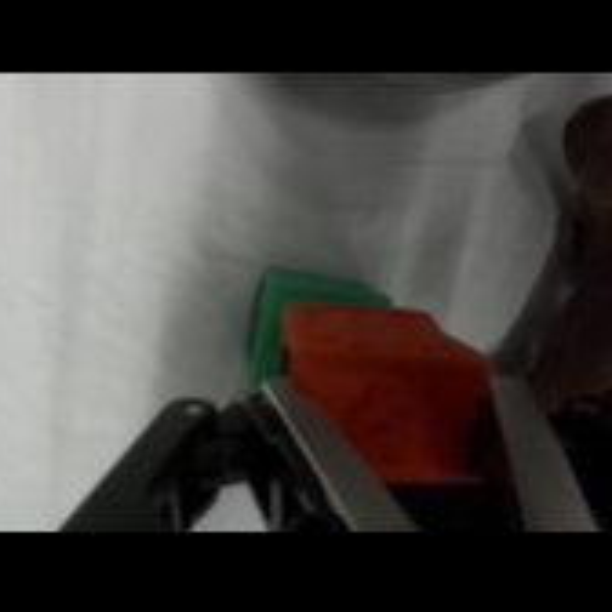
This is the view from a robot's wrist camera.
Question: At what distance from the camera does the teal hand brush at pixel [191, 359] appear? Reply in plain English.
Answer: I'd need a view that shows the teal hand brush, and this one doesn't.

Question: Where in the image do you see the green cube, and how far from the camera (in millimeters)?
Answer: [289, 289], 199 mm

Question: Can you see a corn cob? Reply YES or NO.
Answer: NO.

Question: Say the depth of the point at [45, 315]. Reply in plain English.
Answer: The z-distance from the camera to the point at [45, 315] is 222 mm.

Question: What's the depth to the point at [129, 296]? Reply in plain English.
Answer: Relative to the camera, the point at [129, 296] sits at a depth of 225 mm.

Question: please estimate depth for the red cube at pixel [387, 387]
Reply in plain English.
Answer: The red cube at pixel [387, 387] has a depth from the camera of 115 mm.

